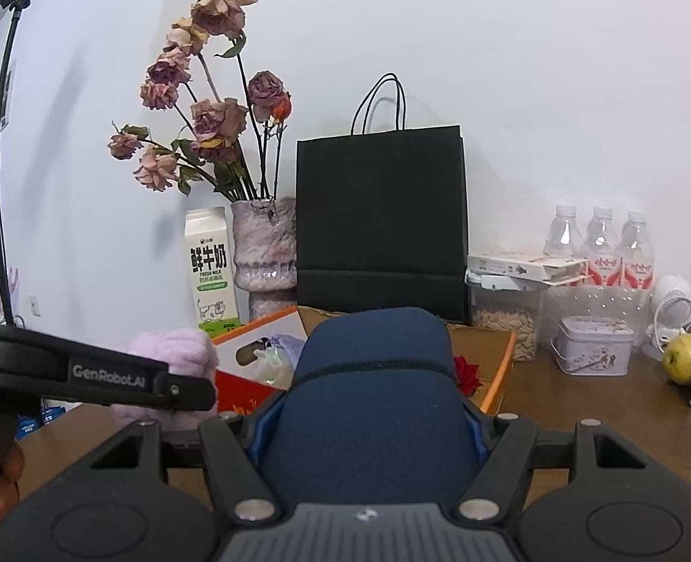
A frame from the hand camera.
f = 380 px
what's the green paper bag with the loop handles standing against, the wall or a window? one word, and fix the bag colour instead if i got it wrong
Black
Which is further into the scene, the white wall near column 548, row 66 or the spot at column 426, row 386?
white wall near column 548, row 66
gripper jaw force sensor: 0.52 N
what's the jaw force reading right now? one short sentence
The jaw force sensor reads 0.52 N.
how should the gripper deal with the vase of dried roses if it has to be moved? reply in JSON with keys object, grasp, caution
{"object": "vase of dried roses", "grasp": "hold the vase body, not the stems", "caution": "move slowly and keep it upright, dried petals are brittle"}
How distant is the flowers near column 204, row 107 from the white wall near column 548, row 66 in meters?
0.526
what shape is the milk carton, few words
tall box with a rectangular body
